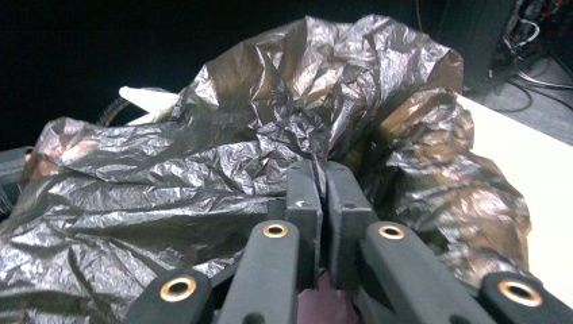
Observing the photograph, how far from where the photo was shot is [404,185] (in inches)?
4.82

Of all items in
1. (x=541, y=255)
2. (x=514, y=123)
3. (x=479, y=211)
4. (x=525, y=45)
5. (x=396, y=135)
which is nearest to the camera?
(x=479, y=211)

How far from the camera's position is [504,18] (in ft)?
4.089

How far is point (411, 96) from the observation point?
5.65 inches

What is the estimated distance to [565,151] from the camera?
15.95 inches

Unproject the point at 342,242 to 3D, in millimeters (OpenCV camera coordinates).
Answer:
(15, 21, 78)

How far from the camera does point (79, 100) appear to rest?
0.713 m

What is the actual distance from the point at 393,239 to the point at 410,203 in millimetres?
53

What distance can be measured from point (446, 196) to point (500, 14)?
156.3 centimetres

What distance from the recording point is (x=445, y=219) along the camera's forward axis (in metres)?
0.101

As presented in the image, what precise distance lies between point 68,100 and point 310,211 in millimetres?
831

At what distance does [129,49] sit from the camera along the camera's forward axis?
0.724m

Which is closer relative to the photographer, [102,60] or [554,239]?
[554,239]

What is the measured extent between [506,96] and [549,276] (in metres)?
1.706

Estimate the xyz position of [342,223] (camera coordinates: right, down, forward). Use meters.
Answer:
(0.015, 0.016, 0.077)

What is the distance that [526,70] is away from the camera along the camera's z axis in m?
1.699

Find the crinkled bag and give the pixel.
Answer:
(203, 168)

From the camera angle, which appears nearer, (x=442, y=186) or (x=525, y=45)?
(x=442, y=186)
